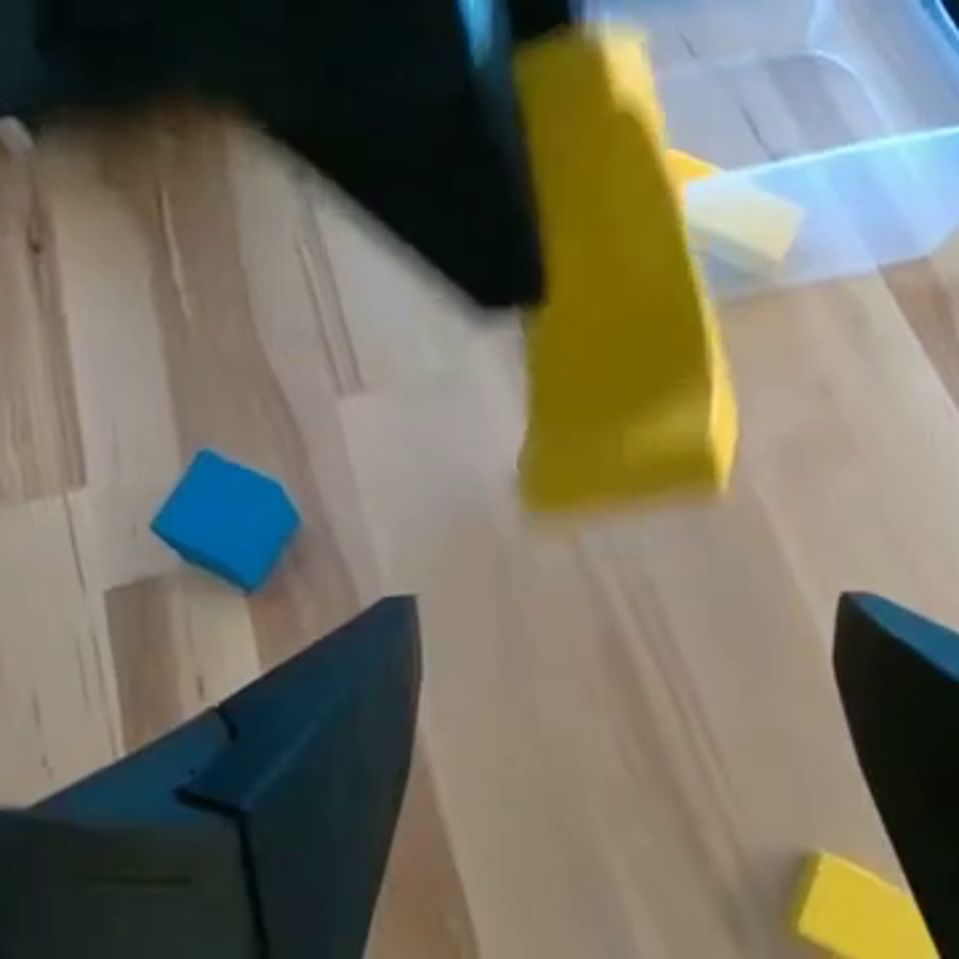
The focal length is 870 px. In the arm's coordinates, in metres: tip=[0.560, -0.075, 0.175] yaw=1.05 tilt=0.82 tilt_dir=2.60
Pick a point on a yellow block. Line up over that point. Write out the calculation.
Yellow block: pixel (595, 105)
Spot straight below the gripper: (574, 790)
Gap right in the image ~ -0.006 m, ignoring height (the point only appears right of the landing spot because of the viewpoint)
Gap up in the image ~ 0.074 m
Image right, in the arm's axes = (cos(yaw), sin(yaw)) = (cos(1.05), sin(1.05)) = (0.498, 0.867)
Image up, in the arm's axes = (-sin(yaw), cos(yaw)) = (-0.867, 0.498)
Move = gap right * image right + gap up * image up = -0.006 * (0.498, 0.867) + 0.074 * (-0.867, 0.498) = (-0.067, 0.032) m
New position = tip + move = (0.560, -0.075) + (-0.067, 0.032) = (0.493, -0.043) m
Distance to move = sqrt((-0.067)**2 + 0.032**2) = 0.074 m
Already lined up (within 0.02 m)? 0.074 >= 0.02, so no
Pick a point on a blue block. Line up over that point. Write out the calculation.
Blue block: pixel (227, 520)
Spot straight below the gripper: (574, 790)
Gap right in the image ~ -0.110 m
Gap up in the image ~ 0.075 m
Image right, in the arm's axes = (cos(yaw), sin(yaw)) = (cos(1.05), sin(1.05)) = (0.498, 0.867)
Image up, in the arm's axes = (-sin(yaw), cos(yaw)) = (-0.867, 0.498)
Move = gap right * image right + gap up * image up = -0.110 * (0.498, 0.867) + 0.075 * (-0.867, 0.498) = (-0.120, -0.058) m
New position = tip + move = (0.560, -0.075) + (-0.120, -0.058) = (0.440, -0.133) m
Distance to move = sqrt((-0.120)**2 + (-0.058)**2) = 0.133 m
Already lined up (within 0.02 m)? 0.133 >= 0.02, so no
